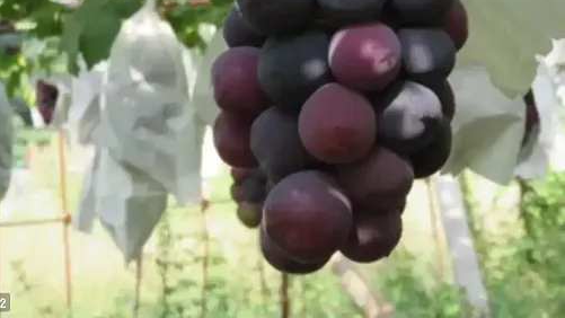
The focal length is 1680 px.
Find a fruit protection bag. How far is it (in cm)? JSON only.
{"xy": [141, 134], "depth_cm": 189.9}
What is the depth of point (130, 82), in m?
1.924
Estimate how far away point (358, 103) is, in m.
1.210
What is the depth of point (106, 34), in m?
2.072
